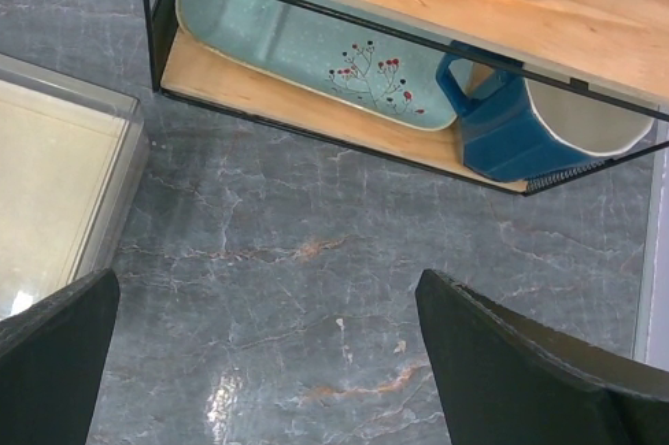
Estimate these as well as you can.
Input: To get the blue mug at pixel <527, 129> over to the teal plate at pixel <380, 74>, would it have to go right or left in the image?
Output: left
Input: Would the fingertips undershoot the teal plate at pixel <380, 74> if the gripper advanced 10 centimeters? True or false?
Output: true
